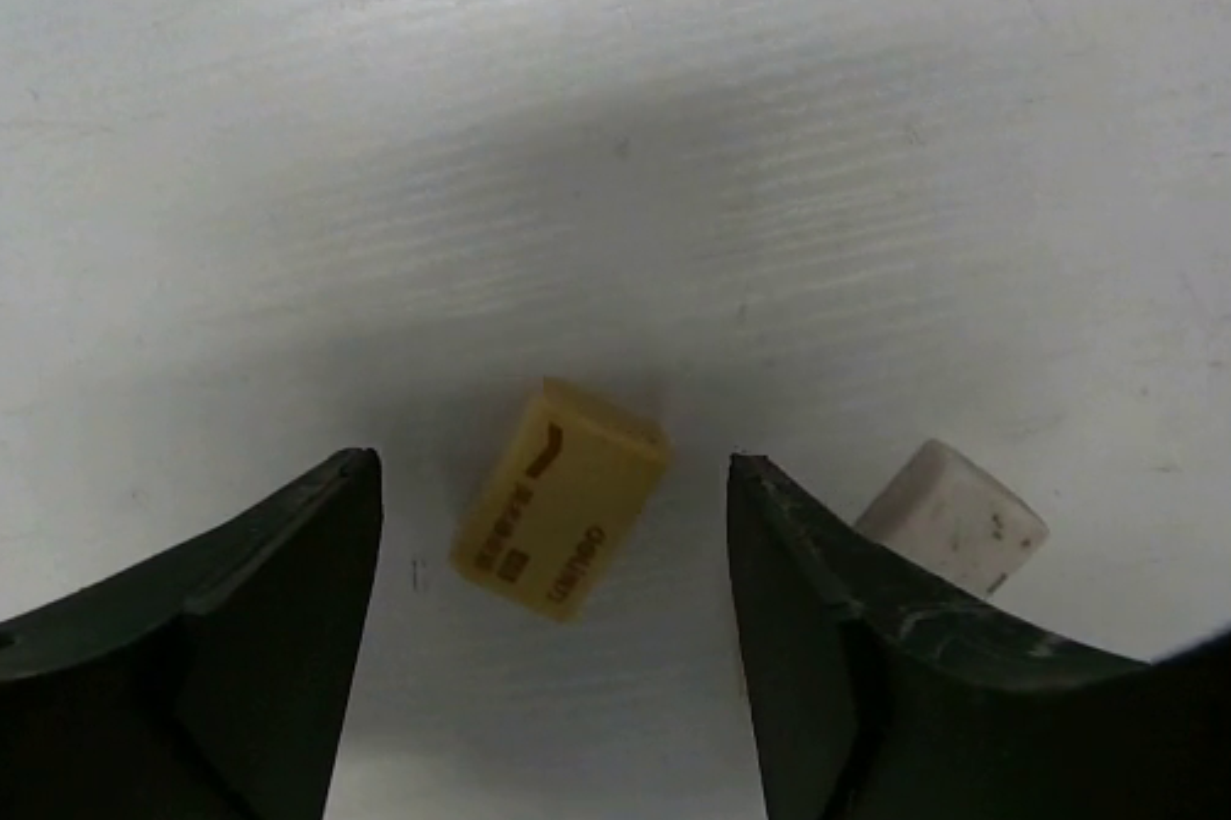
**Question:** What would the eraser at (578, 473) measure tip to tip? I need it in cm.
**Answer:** 3.4 cm

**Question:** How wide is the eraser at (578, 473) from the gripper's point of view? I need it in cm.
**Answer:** 2.2 cm

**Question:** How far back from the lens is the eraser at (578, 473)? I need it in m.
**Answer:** 0.143 m

